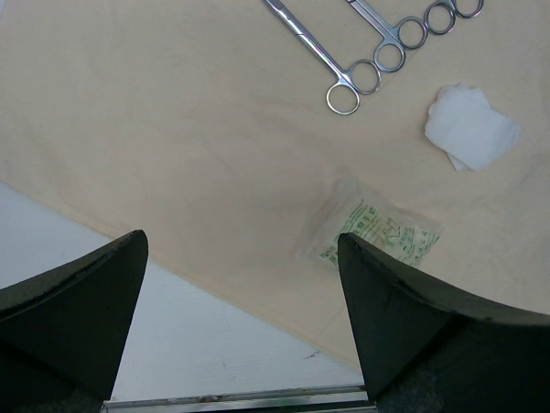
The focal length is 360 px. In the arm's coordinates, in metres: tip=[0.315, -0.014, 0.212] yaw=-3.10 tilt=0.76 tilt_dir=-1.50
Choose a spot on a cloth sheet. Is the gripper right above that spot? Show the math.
Cloth sheet: pixel (150, 102)
Where the gripper would land: (258, 189)
Gap right in the picture ≈ -0.100 m
Gap up in the picture ≈ 0.079 m
Picture right, in the arm's axes = (cos(yaw), sin(yaw)) = (cos(-3.10), sin(-3.10)) = (-0.999, -0.042)
Picture up, in the arm's axes = (-sin(yaw), cos(yaw)) = (0.042, -0.999)
Move = gap right × picture right + gap up × picture up = -0.100 × (-0.999, -0.042) + 0.079 × (0.042, -0.999) = (0.103, -0.075) m
Target = tip + move = (0.315, -0.014) + (0.103, -0.075) = (0.418, -0.089) m
Length of the move = √(0.103² + (-0.075)²) = 0.127 m
Lined up (within 0.02 m)? 0.127 ≥ 0.02, so no
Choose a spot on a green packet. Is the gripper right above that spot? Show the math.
Green packet: pixel (358, 211)
Where the gripper would land: (258, 189)
Gap right in the picture ≈ 0.086 m
Gap up in the picture ≈ -0.016 m
Picture right, in the arm's axes = (cos(yaw), sin(yaw)) = (cos(-3.10), sin(-3.10)) = (-0.999, -0.042)
Picture up, in the arm's axes = (-sin(yaw), cos(yaw)) = (0.042, -0.999)
Move = gap right × picture right + gap up × picture up = 0.086 × (-0.999, -0.042) + (-0.016) × (0.042, -0.999) = (-0.087, 0.012) m
Target = tip + move = (0.315, -0.014) + (-0.087, 0.012) = (0.228, -0.002) m
Length of the move = √((-0.087)² + 0.012²) = 0.088 m
Lined up (within 0.02 m)? 0.088 ≥ 0.02, so no
